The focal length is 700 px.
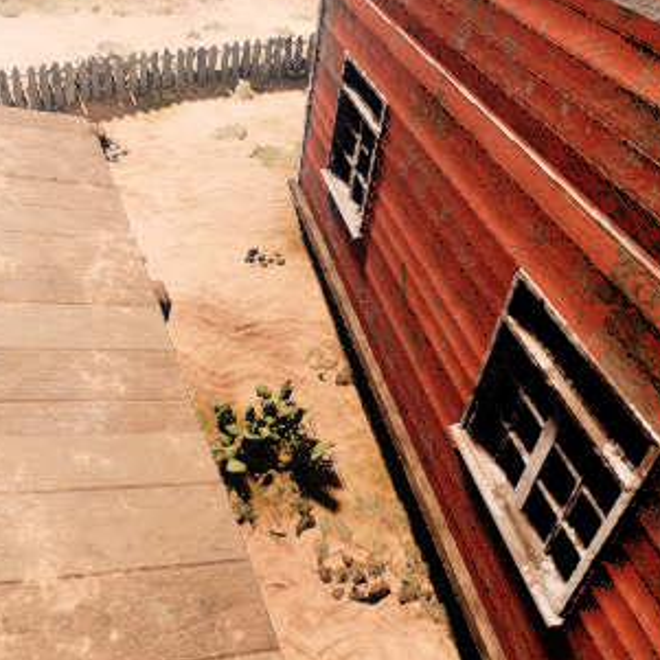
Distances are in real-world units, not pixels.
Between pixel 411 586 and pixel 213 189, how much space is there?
675 cm

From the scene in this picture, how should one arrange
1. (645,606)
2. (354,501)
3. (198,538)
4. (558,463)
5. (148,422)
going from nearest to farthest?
1. (198,538)
2. (148,422)
3. (645,606)
4. (558,463)
5. (354,501)

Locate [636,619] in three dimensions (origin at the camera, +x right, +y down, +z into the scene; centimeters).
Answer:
(144, 139, 402)

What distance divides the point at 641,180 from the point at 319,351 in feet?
17.4

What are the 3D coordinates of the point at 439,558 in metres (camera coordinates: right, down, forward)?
(0.83, 1.87, 6.48)

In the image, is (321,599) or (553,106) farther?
(321,599)

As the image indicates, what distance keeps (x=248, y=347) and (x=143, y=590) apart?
6.43 meters

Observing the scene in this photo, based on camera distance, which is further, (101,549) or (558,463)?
(558,463)

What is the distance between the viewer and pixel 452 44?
5.27 meters

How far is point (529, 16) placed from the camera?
4.35m

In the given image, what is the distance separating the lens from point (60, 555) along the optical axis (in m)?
2.13

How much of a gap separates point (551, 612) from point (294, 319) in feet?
16.6

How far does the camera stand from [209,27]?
16776 millimetres

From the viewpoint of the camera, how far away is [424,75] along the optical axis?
576 cm

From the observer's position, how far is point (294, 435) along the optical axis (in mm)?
7395

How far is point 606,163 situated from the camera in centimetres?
385

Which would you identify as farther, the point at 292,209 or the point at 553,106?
the point at 292,209

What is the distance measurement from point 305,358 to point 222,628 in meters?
6.39

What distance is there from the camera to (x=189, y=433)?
2.74 m

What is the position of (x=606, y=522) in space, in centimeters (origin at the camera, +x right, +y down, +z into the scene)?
(135, 95, 408)

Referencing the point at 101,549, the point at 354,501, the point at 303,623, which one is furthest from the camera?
the point at 354,501

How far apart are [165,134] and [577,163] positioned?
32.0 ft

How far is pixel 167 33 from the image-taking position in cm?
1627
